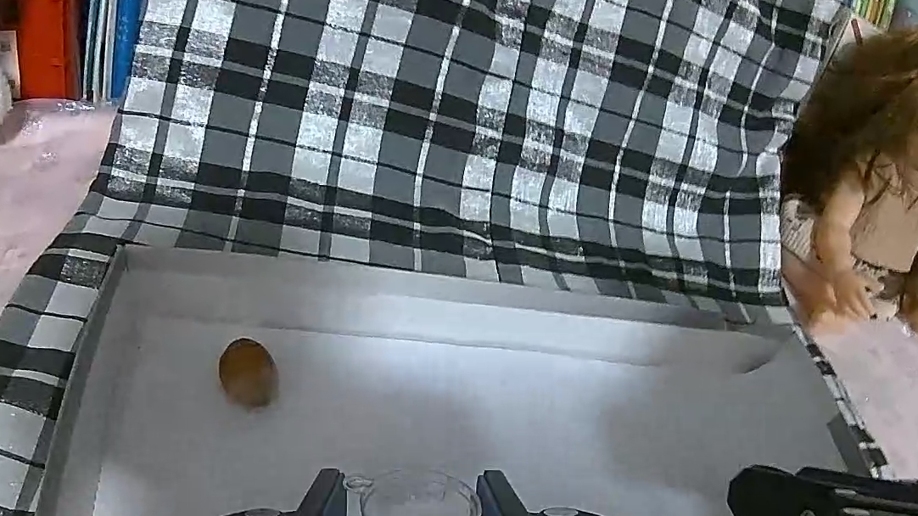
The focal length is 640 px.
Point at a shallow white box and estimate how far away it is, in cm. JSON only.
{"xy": [623, 409], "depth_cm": 24.7}
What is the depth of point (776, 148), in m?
0.351
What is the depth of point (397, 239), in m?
0.297
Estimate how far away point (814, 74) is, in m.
0.322
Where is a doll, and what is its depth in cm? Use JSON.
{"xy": [901, 122], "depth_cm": 30.5}
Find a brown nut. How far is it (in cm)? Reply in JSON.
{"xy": [246, 363], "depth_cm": 20.2}
